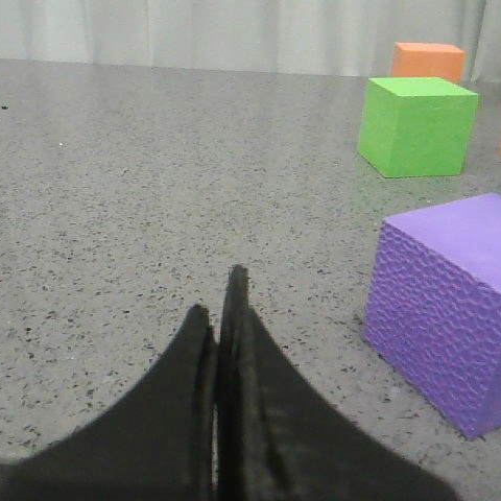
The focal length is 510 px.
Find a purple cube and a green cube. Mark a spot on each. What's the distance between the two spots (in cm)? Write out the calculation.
Purple cube: pixel (463, 312), depth ~ 17.0 cm
Green cube: pixel (418, 119), depth ~ 36.9 cm
Offset across the image ~ 12.1 cm
Depth offset = 36.9 - 17.0 = 19.9 cm
Distance = sqrt(offset across the image**2 + depth offset**2) = sqrt(12.1**2 + 19.9**2) = 23.3 cm
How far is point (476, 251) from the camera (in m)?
0.176
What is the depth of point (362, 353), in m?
0.215
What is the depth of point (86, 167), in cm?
39.5
